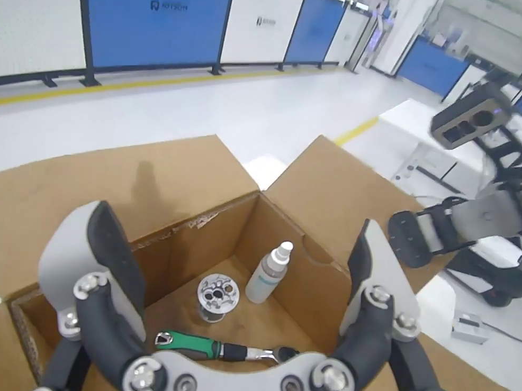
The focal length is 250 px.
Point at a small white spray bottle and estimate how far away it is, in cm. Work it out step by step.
Pixel: (267, 273)
Endpoints: (258, 264), (281, 278)
Size in the image = sqrt((281 - 258)^2 + (278 - 264)^2) = 27 px
Actual size: about 3.8 cm
Distance from the camera = focal length * actual size / size in the image = 250 * 3.8 / 27 = 35.2 cm
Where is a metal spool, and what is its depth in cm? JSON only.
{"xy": [216, 296], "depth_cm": 35.2}
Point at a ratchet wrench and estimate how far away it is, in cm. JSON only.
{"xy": [206, 348], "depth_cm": 32.8}
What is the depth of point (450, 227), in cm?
24.8
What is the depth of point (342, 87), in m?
4.052
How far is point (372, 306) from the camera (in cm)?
8.0
